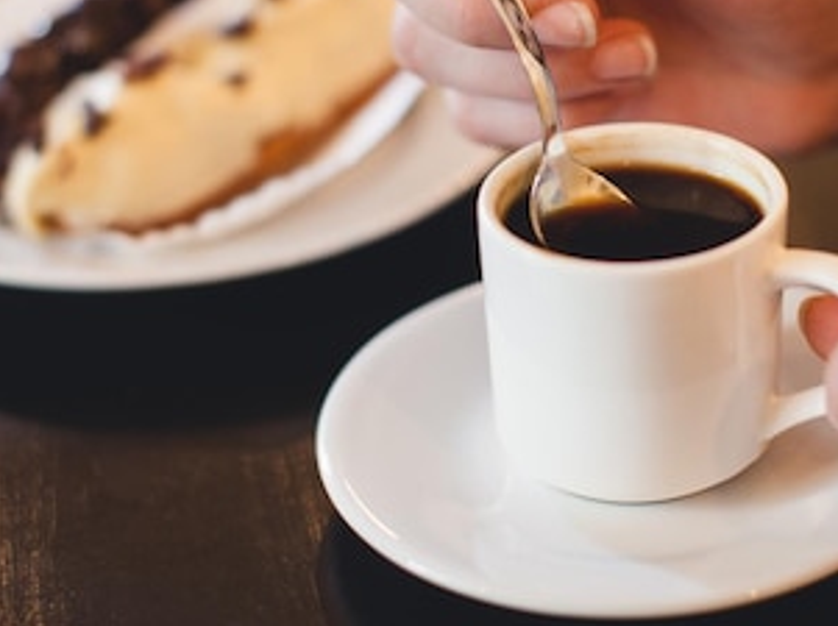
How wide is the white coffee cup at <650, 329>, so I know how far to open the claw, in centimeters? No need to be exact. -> 7
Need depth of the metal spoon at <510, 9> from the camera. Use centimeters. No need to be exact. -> 57
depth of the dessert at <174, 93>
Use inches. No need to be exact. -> 27
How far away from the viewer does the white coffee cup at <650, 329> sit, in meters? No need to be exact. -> 0.51
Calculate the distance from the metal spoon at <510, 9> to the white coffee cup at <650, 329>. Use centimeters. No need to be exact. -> 9
